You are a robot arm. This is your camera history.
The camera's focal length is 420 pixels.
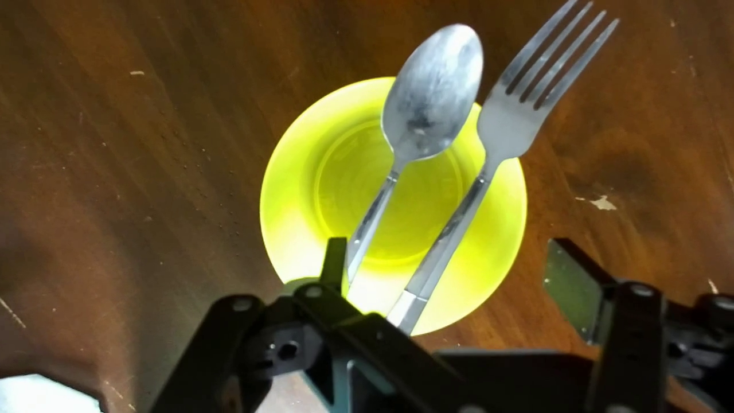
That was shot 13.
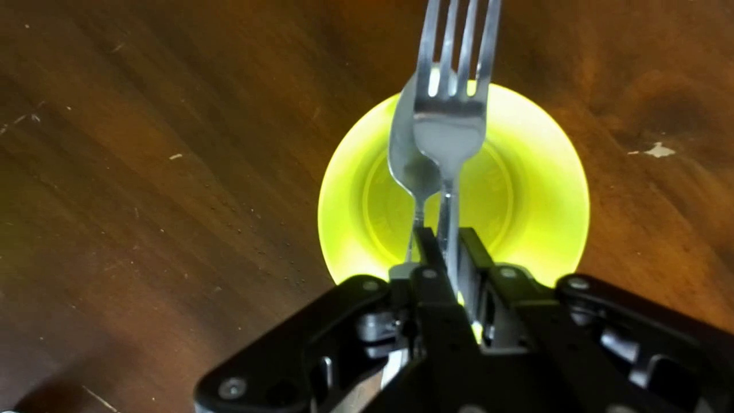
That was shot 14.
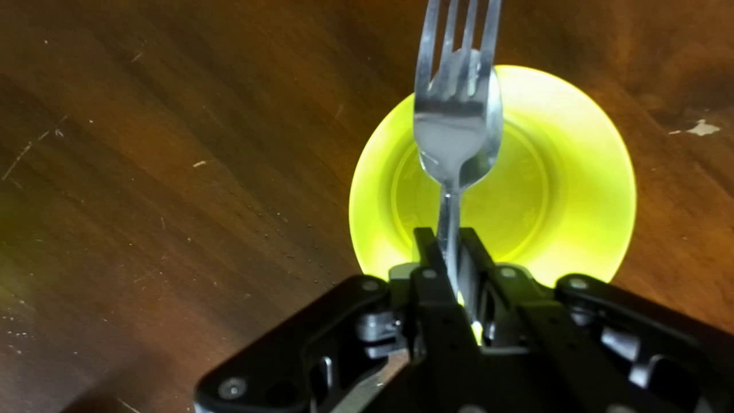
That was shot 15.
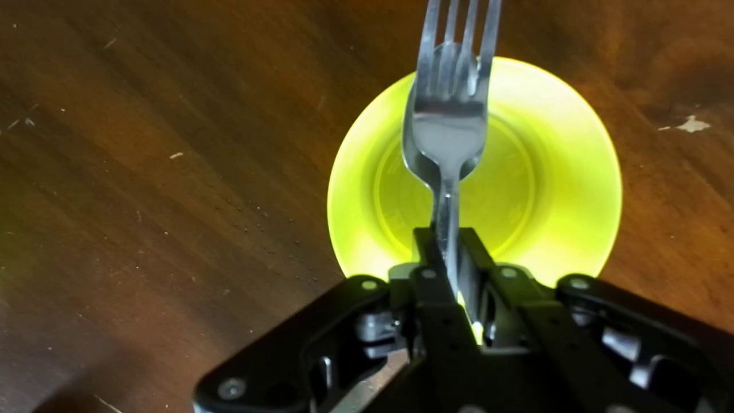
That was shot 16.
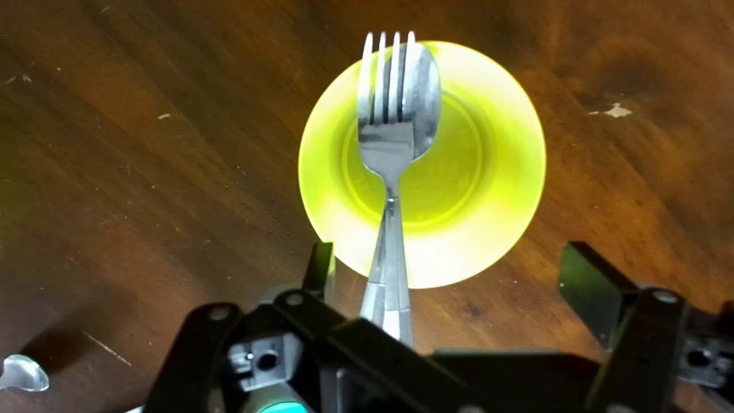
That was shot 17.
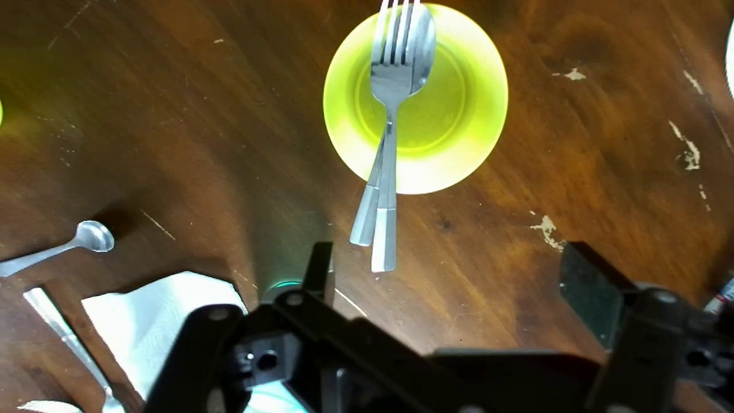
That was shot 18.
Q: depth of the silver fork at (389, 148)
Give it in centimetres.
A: about 27.8 centimetres
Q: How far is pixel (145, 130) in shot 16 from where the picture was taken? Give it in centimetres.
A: about 21.7 centimetres
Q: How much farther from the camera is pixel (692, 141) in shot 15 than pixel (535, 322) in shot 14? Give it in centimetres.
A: 11.9 centimetres
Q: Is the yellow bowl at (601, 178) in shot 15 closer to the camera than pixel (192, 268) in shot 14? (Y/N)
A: Y
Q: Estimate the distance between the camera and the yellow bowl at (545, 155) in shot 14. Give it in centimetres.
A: about 19.6 centimetres
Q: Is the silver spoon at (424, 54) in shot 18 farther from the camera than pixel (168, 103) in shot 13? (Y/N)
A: Y
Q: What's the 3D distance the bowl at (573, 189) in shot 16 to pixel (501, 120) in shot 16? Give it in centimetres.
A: about 4.8 centimetres
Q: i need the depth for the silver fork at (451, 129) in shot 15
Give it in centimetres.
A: about 16.2 centimetres
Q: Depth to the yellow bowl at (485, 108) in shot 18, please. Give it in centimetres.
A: about 29.9 centimetres
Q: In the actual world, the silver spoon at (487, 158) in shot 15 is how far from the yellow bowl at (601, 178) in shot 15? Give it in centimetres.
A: about 6.1 centimetres
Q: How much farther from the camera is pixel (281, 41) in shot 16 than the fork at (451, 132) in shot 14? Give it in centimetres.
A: 4.4 centimetres
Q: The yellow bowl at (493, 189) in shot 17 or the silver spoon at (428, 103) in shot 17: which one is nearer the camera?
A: the silver spoon
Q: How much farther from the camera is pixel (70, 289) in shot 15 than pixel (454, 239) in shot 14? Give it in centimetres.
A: 8.0 centimetres
